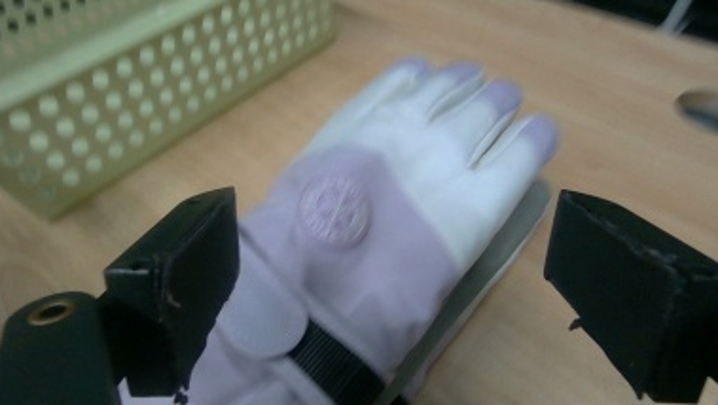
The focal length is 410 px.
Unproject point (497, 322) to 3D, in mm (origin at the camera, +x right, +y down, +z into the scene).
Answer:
(68, 59, 205)

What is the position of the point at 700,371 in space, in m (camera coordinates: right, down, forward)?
(0.054, 0.027, 0.066)

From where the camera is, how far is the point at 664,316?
6.5 cm

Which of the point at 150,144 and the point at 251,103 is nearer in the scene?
the point at 150,144

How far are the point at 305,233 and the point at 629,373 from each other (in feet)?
0.353

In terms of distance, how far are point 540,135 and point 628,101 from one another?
0.572 feet

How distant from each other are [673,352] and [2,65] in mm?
474

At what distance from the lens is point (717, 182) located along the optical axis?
0.253 meters

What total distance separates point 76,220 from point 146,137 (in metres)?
0.068

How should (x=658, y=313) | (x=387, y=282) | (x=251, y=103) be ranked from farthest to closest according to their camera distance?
(x=251, y=103) → (x=387, y=282) → (x=658, y=313)

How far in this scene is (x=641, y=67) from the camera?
0.328m

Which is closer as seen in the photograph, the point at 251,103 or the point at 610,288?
the point at 610,288

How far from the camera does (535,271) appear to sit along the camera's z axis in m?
0.221

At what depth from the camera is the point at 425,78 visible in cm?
22.1

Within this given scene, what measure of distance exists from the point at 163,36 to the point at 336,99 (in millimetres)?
126

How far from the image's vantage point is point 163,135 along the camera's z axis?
281 mm

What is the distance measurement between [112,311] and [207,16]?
0.247 meters

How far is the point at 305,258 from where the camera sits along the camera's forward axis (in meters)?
0.150

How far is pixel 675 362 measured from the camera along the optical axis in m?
0.066

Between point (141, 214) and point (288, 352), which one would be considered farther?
point (141, 214)

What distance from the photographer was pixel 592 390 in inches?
7.26

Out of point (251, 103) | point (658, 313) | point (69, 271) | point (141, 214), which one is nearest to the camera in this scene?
point (658, 313)

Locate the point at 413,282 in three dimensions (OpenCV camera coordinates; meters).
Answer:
(0.020, 0.029, 0.150)
